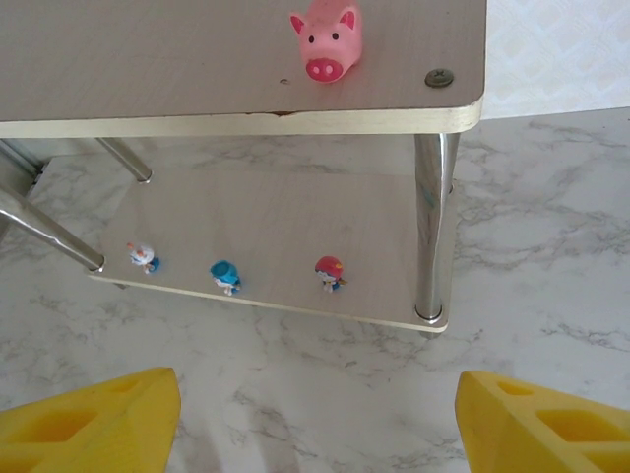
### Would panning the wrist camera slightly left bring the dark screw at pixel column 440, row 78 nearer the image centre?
no

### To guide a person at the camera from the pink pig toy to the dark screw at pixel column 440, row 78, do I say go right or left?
right

